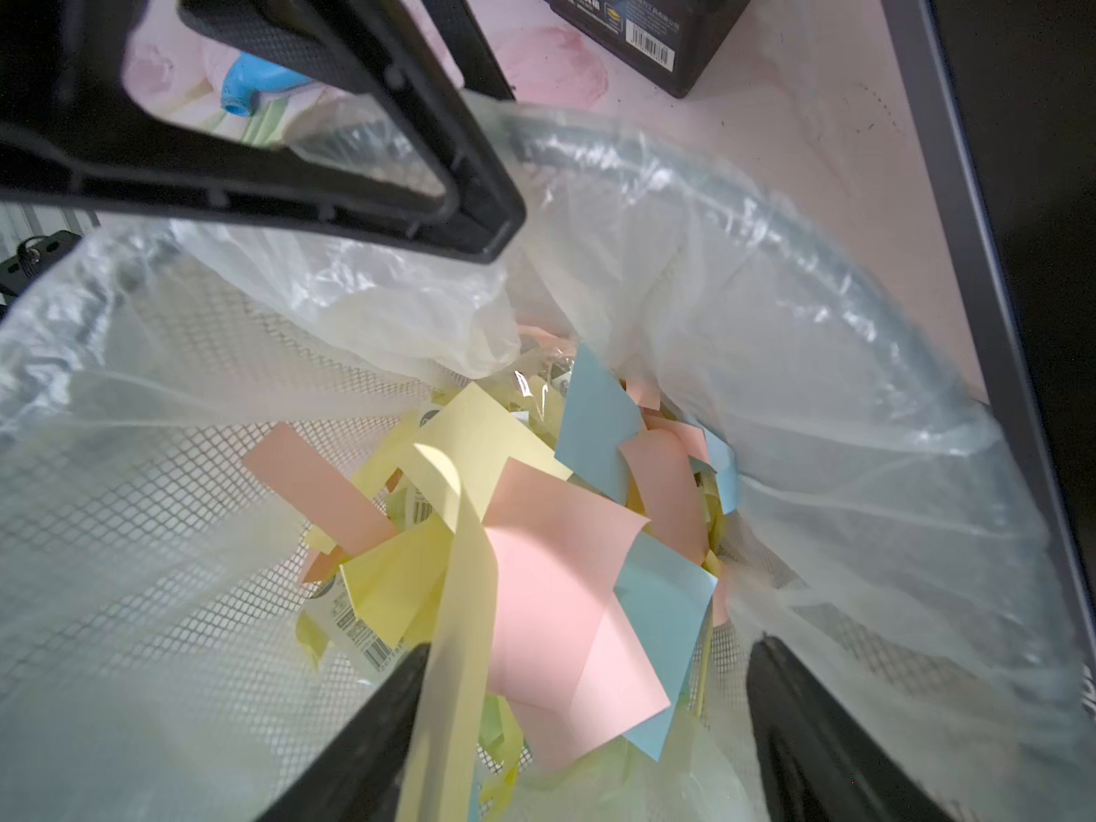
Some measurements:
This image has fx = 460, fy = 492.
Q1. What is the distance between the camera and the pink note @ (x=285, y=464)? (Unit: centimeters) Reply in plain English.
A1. The distance from the camera to the pink note @ (x=285, y=464) is 16 cm.

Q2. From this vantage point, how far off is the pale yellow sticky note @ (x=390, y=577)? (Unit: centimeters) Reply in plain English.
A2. From the viewpoint of this photo, the pale yellow sticky note @ (x=390, y=577) is 18 cm away.

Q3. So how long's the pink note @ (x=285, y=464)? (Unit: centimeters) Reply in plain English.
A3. Tip to tip, the pink note @ (x=285, y=464) measures about 6 cm.

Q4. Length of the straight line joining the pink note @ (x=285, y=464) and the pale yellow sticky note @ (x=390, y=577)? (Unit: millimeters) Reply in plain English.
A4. Measured point to point, the pink note @ (x=285, y=464) and the pale yellow sticky note @ (x=390, y=577) are 56 mm apart.

